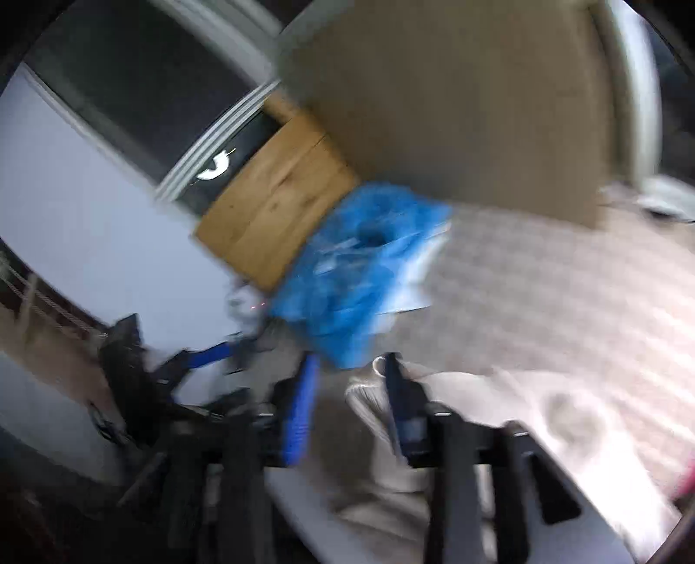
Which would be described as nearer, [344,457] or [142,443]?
[142,443]

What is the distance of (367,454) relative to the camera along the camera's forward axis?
0.32m

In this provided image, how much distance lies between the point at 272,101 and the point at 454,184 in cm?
45.7

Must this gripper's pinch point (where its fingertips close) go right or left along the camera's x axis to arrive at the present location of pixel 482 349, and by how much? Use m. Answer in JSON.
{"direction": "right", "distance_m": 0.176}

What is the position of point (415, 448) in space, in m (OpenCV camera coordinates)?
(0.021, 0.048, 0.069)

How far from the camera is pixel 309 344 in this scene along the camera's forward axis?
500 millimetres

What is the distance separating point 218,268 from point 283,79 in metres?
0.49

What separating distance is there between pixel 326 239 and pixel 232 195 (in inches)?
9.10

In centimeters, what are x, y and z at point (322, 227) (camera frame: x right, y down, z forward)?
(-5.2, -13.5, 55.5)

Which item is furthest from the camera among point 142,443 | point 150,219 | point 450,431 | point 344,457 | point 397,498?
point 150,219

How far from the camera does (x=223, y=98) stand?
47.0cm

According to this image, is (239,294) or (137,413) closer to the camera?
(137,413)

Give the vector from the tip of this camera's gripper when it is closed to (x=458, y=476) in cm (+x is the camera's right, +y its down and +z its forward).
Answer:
(2.7, 1.0, -7.9)

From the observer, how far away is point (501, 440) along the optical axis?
63 mm

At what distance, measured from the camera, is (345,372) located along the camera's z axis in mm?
422

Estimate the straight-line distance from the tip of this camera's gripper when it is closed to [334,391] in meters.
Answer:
0.31

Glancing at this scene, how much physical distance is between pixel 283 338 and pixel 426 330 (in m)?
0.31

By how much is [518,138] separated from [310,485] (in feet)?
2.01

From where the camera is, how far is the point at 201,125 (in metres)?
0.47

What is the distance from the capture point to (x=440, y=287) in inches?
15.62

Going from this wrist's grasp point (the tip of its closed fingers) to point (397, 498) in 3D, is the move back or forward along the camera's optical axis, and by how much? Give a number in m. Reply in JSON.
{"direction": "forward", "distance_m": 0.133}

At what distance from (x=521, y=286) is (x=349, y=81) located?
46.2 centimetres

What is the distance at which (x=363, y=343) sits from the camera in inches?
15.43

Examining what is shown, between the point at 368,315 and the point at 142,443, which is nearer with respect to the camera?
the point at 142,443

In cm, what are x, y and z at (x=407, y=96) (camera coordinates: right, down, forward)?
(10.1, -32.3, 34.8)

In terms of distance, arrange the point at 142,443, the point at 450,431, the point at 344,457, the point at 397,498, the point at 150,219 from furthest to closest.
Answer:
the point at 150,219, the point at 344,457, the point at 397,498, the point at 142,443, the point at 450,431

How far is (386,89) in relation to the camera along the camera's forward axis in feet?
1.18
